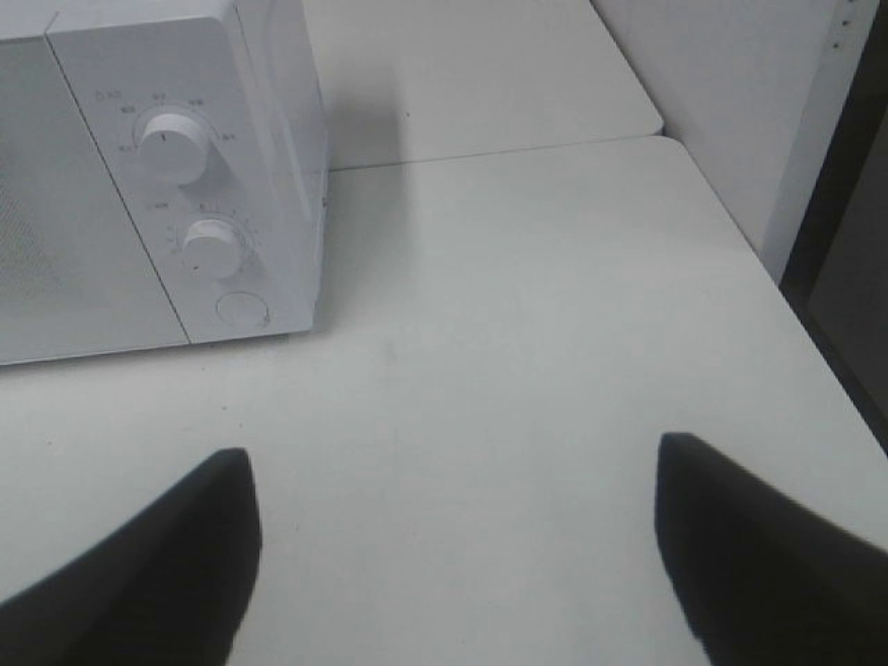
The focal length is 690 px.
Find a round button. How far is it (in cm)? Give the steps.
Location: (174, 142)
Opposite edges: (168, 181), (179, 114)
Size in pixels = √((179 - 168)² + (181 - 114)²) = 68 px
Real size ≈ 3.9 cm
Distance = focal length · real size / size in pixels = 690 · 3.9 / 68 = 39.6 cm
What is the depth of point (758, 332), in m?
0.533
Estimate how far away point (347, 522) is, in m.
0.427
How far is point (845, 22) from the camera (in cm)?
44.1
